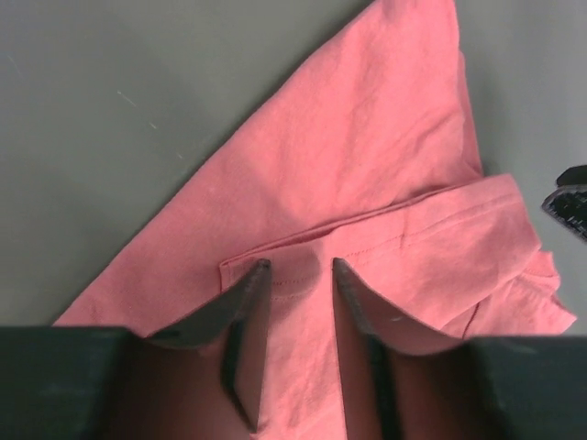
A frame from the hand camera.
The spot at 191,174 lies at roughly 15 cm from the camera.
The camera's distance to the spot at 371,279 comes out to 18 cm.
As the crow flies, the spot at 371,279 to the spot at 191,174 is 10 cm.
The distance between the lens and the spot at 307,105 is 16 cm.
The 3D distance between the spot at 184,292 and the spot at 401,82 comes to 14 cm.
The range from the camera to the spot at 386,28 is 16 cm.
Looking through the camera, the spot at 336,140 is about 16 cm away.
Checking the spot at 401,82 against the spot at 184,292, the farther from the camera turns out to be the spot at 401,82.
